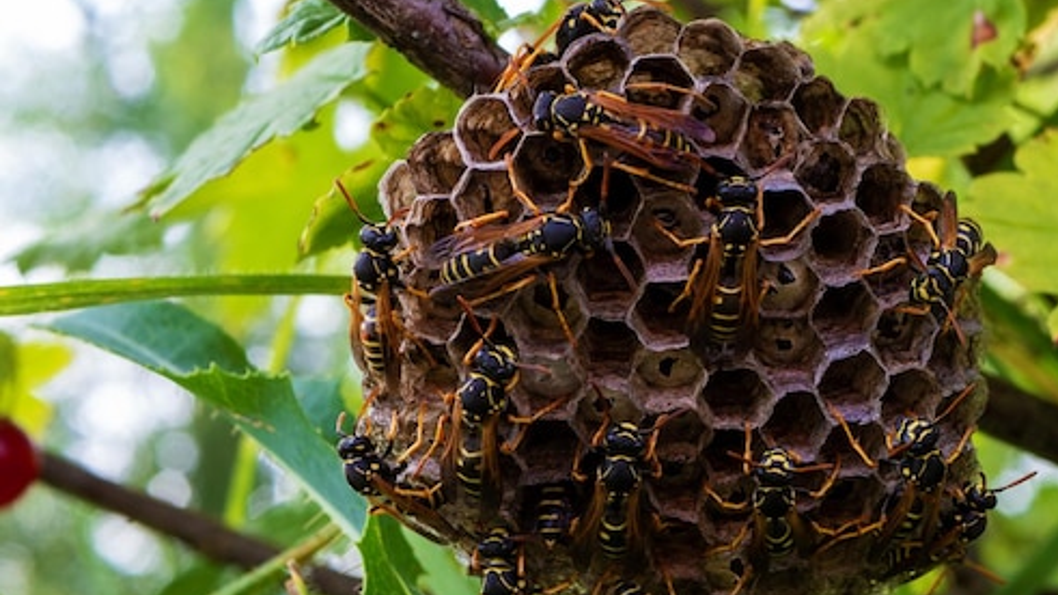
Q1. Check if the green leaf at pixel (225, 391) is closer to camera than the paper wasp nest at pixel (673, 346). (Y/N)
A1. N

Q2. Not the pixel distance, the real one: how far is the paper wasp nest at pixel (673, 346) from the black and yellow wasp at pixel (729, 264)?
A2. 8 millimetres

Q3. Guess how far the black and yellow wasp at pixel (729, 264) is from the lens.
A3. 175 millimetres

Q4. Give me the range from the camera to the point at (653, 578).
A4. 180 millimetres

